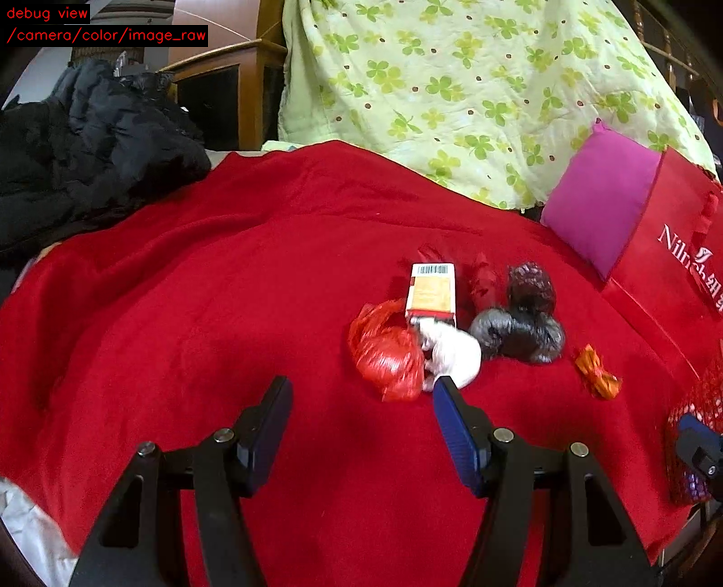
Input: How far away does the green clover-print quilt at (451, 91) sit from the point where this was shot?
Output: about 66.4 centimeters
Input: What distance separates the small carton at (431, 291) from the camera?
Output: about 26.7 centimeters
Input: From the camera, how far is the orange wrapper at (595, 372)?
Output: about 22.2 centimeters
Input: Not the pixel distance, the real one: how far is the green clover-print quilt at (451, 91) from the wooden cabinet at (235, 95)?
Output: about 70.0 centimeters
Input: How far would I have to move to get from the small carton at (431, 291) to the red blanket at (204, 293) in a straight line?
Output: about 26.1 centimeters
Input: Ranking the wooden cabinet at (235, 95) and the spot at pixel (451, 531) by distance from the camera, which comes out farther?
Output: the wooden cabinet at (235, 95)
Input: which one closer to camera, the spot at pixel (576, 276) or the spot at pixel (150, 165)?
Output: the spot at pixel (150, 165)
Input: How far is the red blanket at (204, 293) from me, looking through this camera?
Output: about 29.7 centimeters
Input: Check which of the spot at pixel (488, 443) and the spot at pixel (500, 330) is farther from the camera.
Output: the spot at pixel (500, 330)
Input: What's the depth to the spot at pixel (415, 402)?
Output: about 22.2 centimeters
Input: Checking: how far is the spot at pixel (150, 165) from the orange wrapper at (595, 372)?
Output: about 66.8 centimeters
